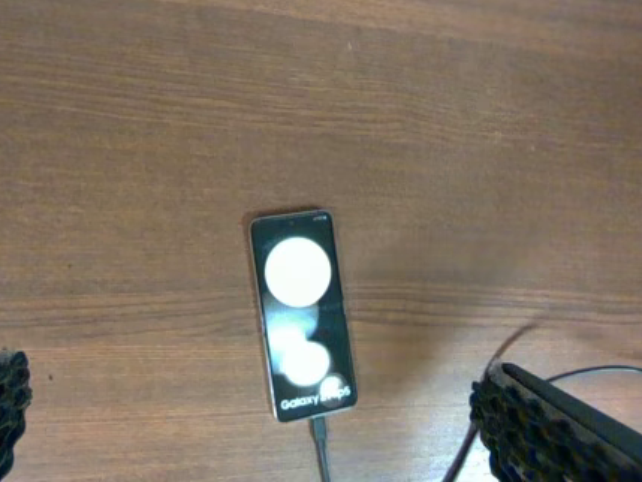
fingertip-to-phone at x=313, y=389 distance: 32.2 centimeters
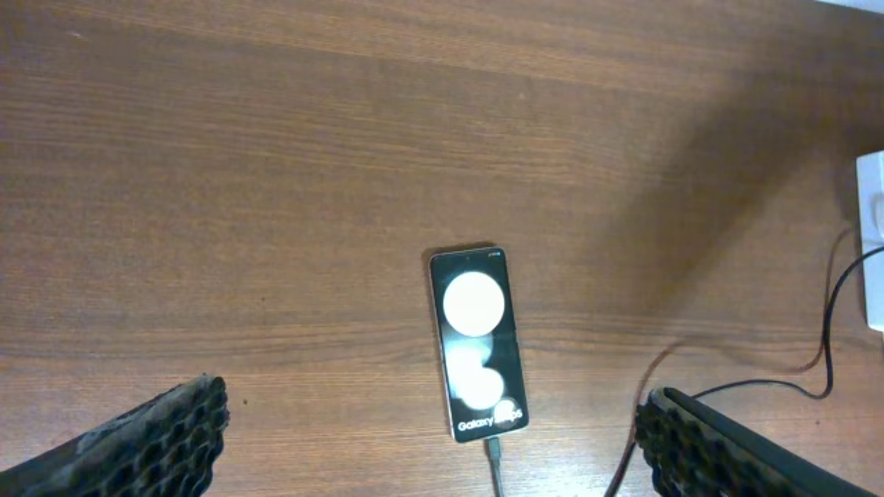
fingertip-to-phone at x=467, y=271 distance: 30.8 centimeters
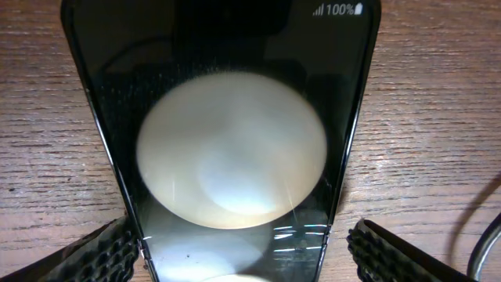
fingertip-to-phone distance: 7.1 centimeters
